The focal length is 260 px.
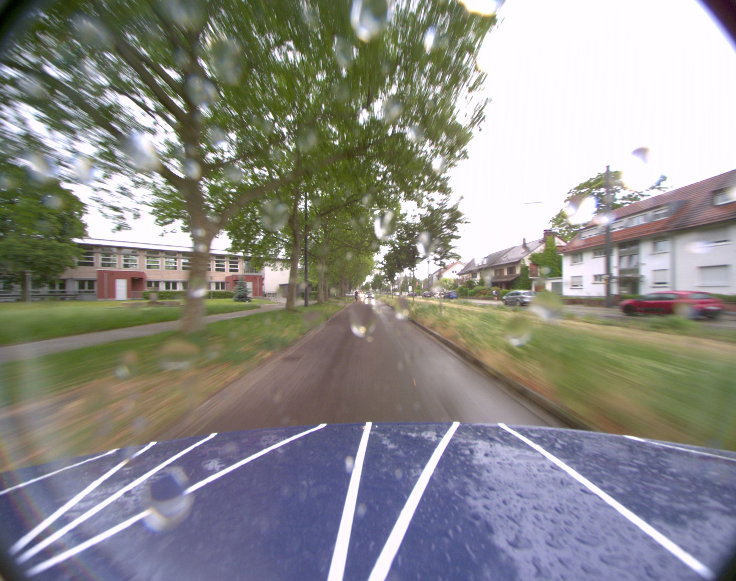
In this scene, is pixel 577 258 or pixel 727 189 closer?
pixel 727 189

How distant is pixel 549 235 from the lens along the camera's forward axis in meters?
40.9

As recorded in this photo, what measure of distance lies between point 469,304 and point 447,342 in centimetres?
2210

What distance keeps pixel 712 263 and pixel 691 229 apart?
2.96 meters

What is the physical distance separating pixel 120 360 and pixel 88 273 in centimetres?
4711

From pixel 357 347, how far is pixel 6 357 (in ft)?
27.7

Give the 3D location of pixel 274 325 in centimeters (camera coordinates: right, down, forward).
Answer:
(-424, 145, 1153)

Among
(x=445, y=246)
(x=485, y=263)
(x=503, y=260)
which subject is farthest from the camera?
(x=485, y=263)

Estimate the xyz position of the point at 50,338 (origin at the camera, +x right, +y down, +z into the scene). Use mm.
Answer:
(-9831, 1378, 7978)

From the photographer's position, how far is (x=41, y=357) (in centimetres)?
592

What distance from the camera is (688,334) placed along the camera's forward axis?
29.1ft

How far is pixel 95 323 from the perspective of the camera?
965cm

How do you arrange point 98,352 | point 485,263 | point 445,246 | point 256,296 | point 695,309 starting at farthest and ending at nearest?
point 485,263 → point 256,296 → point 695,309 → point 445,246 → point 98,352

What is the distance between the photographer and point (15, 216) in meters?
8.16

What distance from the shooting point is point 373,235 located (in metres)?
28.1

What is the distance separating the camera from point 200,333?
7142 millimetres

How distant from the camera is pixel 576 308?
2207 centimetres

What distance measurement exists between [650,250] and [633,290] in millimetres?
4808

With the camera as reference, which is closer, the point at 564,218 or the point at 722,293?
the point at 722,293

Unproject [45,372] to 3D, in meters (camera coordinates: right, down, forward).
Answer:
(-6.17, 1.51, 4.93)

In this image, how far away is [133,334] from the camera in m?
9.26

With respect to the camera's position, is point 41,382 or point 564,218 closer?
point 41,382

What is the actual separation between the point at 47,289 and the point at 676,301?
6279 centimetres
